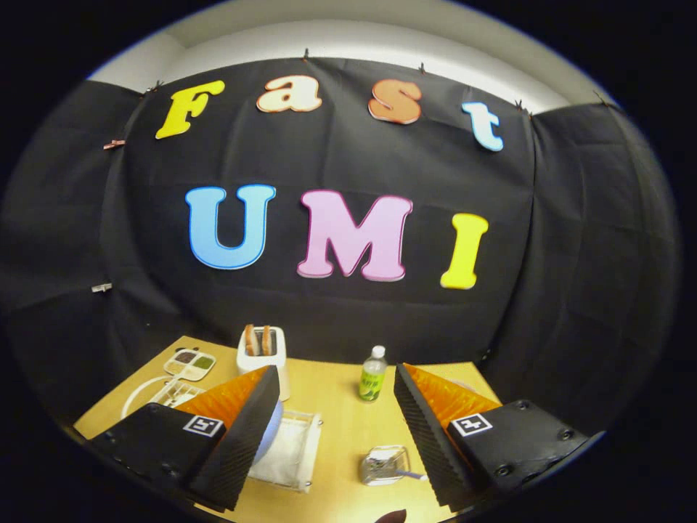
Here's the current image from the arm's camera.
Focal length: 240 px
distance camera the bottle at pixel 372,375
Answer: About 50.9 centimetres
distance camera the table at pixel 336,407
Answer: About 51.5 centimetres
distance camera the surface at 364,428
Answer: About 44.2 centimetres
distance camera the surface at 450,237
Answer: About 77.6 centimetres
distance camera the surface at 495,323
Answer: About 86.9 centimetres
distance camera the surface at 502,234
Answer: About 79.7 centimetres
